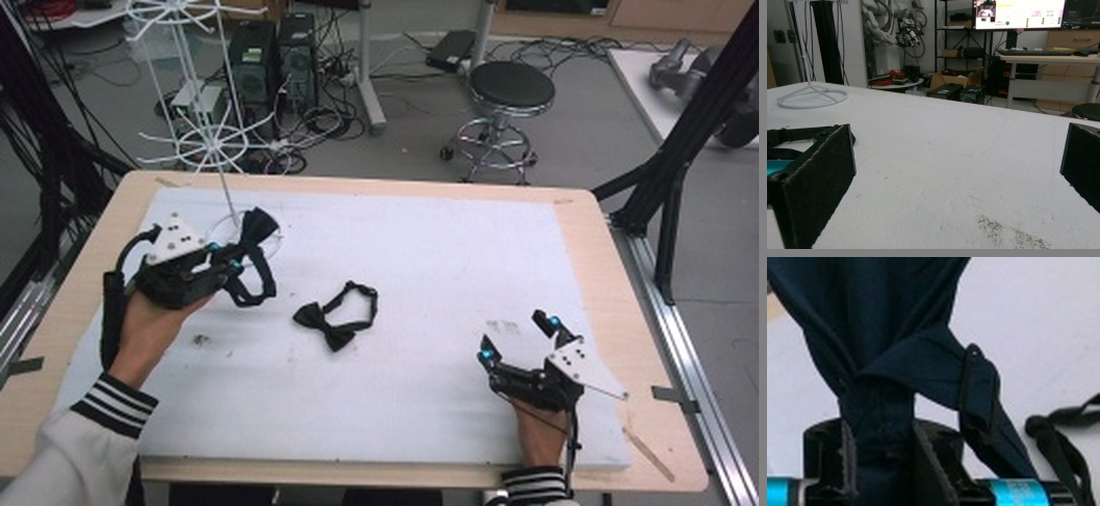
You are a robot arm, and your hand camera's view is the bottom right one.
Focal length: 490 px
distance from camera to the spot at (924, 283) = 9.8cm.
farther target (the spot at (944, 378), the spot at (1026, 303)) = The spot at (1026, 303).
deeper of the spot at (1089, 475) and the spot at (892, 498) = The spot at (1089, 475).
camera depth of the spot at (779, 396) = 32.7cm.
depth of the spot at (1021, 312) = 39.6cm.
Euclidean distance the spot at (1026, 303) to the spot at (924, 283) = 31.9cm.
